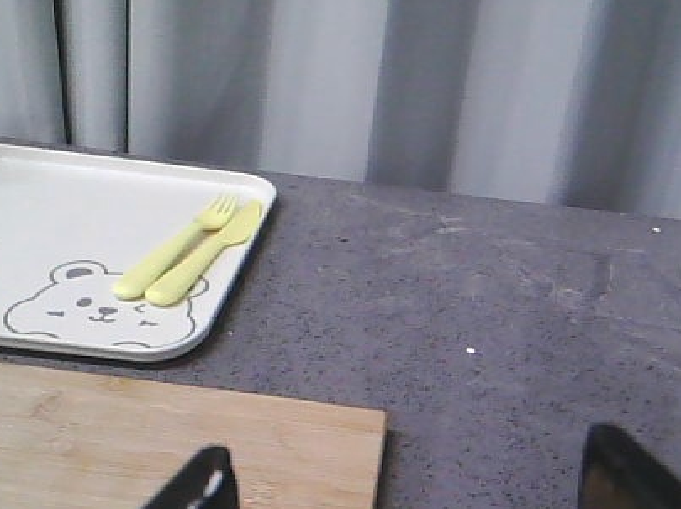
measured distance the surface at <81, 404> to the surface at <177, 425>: 5.3 centimeters
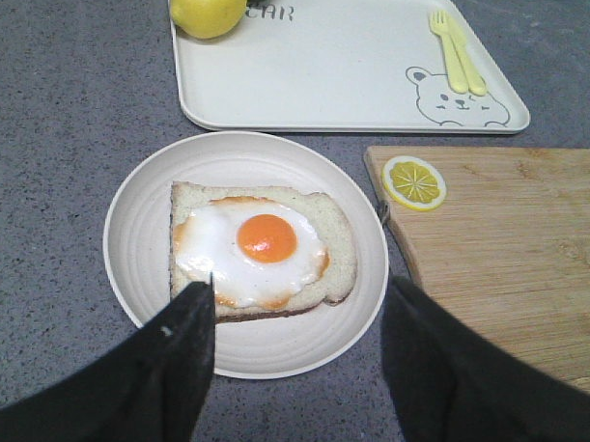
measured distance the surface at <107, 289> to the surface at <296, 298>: 12.4 centimeters
